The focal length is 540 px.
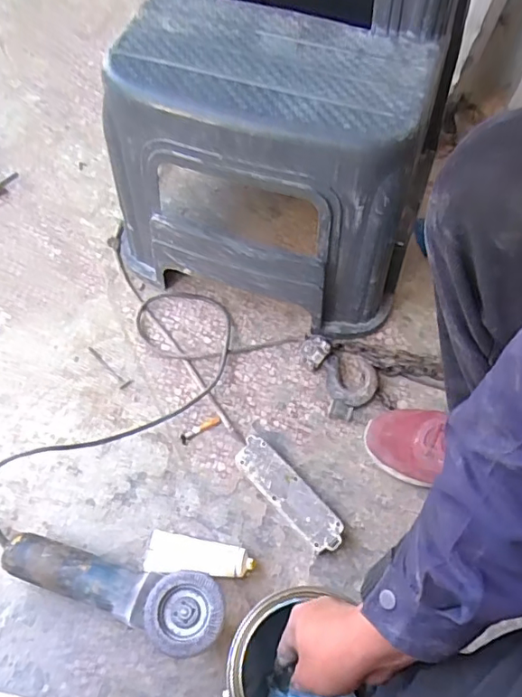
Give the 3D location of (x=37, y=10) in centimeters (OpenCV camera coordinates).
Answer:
(-54.0, -81.6, 136.0)

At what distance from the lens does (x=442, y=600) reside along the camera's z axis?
0.369m

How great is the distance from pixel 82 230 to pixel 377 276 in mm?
543

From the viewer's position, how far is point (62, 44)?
127.3 cm

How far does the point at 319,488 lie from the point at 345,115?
1.572ft

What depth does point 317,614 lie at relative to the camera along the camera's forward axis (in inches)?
19.20

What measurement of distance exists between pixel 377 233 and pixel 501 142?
36.0cm

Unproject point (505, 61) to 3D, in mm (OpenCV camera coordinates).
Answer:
(453, -530, 1016)

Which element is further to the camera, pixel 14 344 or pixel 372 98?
pixel 14 344

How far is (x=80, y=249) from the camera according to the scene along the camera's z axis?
38.14 inches

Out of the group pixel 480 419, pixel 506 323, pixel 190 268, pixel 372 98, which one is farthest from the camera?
pixel 190 268

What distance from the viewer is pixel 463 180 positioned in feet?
1.149

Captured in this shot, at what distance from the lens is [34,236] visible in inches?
38.59

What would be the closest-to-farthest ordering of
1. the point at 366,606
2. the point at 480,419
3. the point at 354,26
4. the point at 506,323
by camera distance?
the point at 480,419 → the point at 506,323 → the point at 366,606 → the point at 354,26

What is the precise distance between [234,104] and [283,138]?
7.1 centimetres

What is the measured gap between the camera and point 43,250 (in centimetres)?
96.5

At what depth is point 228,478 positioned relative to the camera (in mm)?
760

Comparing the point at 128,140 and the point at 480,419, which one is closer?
the point at 480,419

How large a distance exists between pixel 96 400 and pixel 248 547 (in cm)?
31.9

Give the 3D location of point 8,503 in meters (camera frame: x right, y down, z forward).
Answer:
(-0.349, 0.216, 0.743)

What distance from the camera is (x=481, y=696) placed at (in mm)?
386

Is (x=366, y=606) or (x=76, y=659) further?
(x=76, y=659)

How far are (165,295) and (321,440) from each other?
0.357 metres
